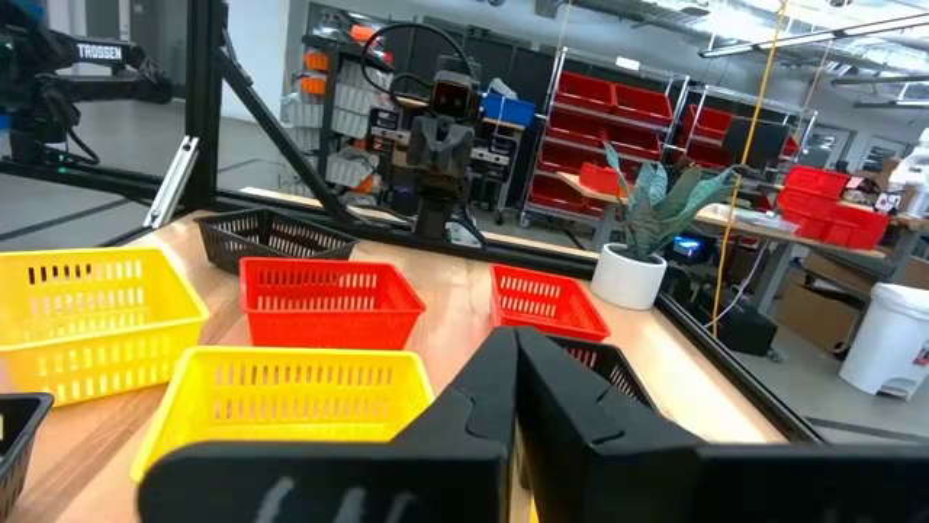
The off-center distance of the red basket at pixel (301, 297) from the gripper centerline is seven inches to the left.
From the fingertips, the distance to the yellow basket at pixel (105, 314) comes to seventeen inches.
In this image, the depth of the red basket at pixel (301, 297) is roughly eighteen inches.
